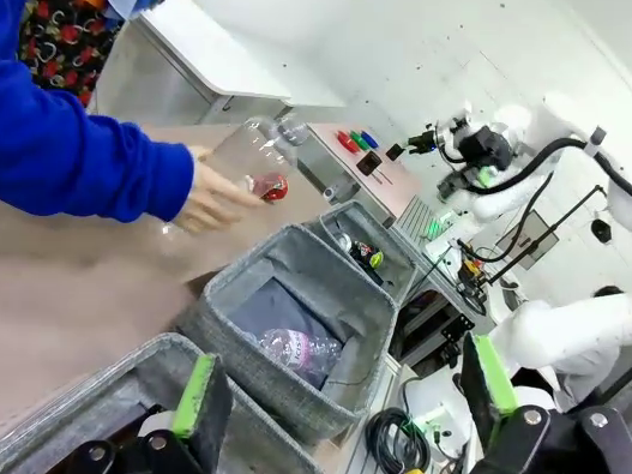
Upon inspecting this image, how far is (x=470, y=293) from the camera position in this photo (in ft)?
6.253

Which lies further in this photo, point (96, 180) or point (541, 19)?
point (541, 19)

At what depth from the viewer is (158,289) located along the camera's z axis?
507mm

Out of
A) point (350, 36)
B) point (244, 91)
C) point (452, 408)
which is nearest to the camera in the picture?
point (452, 408)

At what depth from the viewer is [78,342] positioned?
0.376 meters

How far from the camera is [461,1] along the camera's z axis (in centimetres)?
274.1

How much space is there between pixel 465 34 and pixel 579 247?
184.8cm

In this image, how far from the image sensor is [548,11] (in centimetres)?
251.1

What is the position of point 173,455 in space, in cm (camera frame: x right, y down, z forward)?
(-3.5, 5.4, 9.4)

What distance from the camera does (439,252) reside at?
191.7 centimetres

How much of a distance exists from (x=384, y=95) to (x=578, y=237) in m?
1.872

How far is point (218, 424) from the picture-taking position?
0.126 m

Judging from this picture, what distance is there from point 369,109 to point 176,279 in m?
2.966

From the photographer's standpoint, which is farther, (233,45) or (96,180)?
(233,45)

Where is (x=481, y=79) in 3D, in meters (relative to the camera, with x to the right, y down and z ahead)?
(1.220, -1.166, 2.921)

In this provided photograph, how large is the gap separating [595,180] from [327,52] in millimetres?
2240

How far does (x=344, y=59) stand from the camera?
3.164 meters

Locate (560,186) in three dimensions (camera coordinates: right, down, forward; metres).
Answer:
(1.766, -0.367, 2.793)

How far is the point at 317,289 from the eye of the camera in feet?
2.273

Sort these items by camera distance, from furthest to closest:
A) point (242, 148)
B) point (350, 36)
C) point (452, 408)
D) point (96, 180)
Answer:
point (350, 36) → point (452, 408) → point (242, 148) → point (96, 180)

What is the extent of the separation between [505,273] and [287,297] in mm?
1933

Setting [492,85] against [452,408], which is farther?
[492,85]

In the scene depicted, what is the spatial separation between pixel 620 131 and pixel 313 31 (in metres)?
2.401
